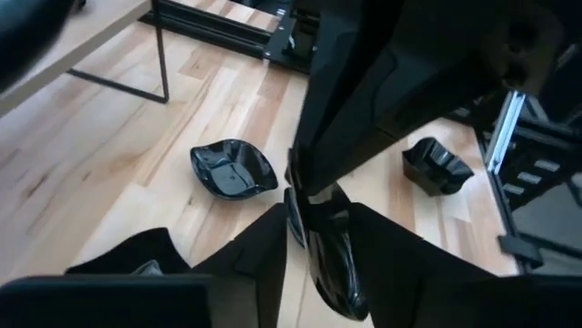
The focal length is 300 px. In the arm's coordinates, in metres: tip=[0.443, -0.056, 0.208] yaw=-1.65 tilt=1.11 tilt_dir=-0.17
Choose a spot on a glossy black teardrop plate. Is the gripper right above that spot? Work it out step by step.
Glossy black teardrop plate: pixel (332, 264)
Where the gripper would land: (320, 218)
Error right in the image ≈ 0.006 m
Error up in the image ≈ -0.013 m
Image right, in the arm's axes = (cos(yaw), sin(yaw)) = (cos(-1.65), sin(-1.65)) = (-0.079, -0.997)
Image up, in the arm's axes = (-sin(yaw), cos(yaw)) = (0.997, -0.079)
Move = error right × image right + error up × image up = 0.006 × (-0.079, -0.997) + (-0.013) × (0.997, -0.079) = (-0.013, -0.005) m
New position = tip + move = (0.443, -0.056) + (-0.013, -0.005) = (0.430, -0.061) m
Length of the move = √((-0.013)² + (-0.005)²) = 0.014 m
Lined up (within 0.02 m)? 0.014 < 0.02, so yes
